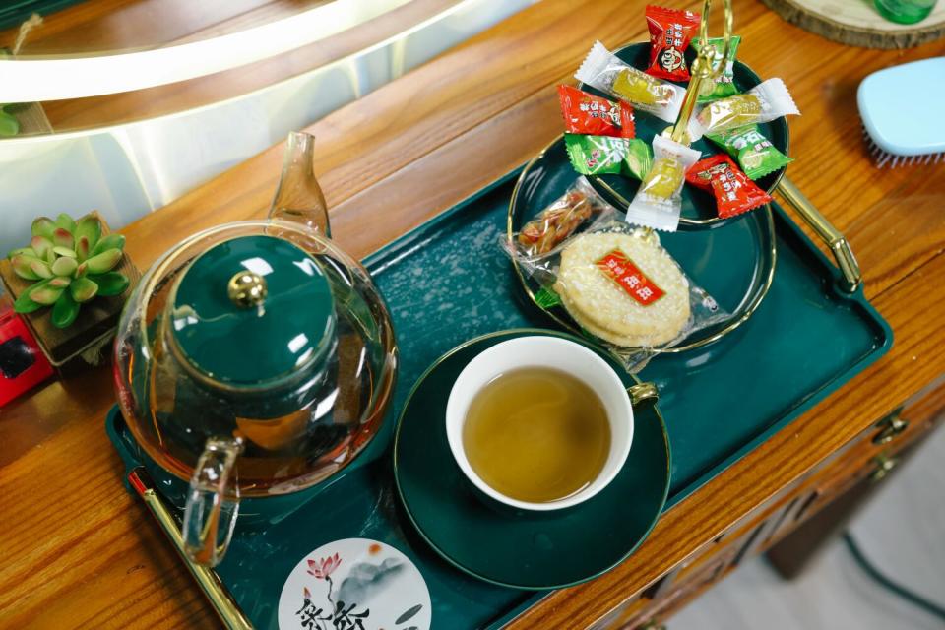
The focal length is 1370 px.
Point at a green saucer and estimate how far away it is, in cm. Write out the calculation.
Position in the image: (522, 532)
Endpoints: (394, 453), (648, 532)
Apparent span = √((648 − 394)² + (532 − 453)²) = 266 px
Real span ≈ 14.2 cm
Distance = focal length × real span / apparent span = 1370 × 14.2 / 266 = 73.1 cm
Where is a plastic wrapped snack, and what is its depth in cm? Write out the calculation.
Position in the image: (623, 289)
Endpoints: (513, 254), (722, 321)
Apparent span = √((722 − 513)² + (321 − 254)²) = 219 px
Real span ≈ 12.6 cm
Distance = focal length × real span / apparent span = 1370 × 12.6 / 219 = 78.8 cm
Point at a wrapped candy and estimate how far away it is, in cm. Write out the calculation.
Position in the image: (630, 84)
Endpoints: (584, 61), (679, 107)
Apparent span = √((679 − 584)² + (107 − 61)²) = 106 px
Real span ≈ 6.0 cm
Distance = focal length × real span / apparent span = 1370 × 6.0 / 106 = 77.5 cm
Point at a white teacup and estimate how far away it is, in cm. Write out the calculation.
Position in the image: (542, 358)
Endpoints: (454, 388), (631, 421)
Apparent span = √((631 − 454)² + (421 − 388)²) = 180 px
Real span ≈ 9.6 cm
Distance = focal length × real span / apparent span = 1370 × 9.6 / 180 = 73.1 cm
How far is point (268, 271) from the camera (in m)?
0.622
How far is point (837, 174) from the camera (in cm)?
87.4
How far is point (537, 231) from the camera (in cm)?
81.2
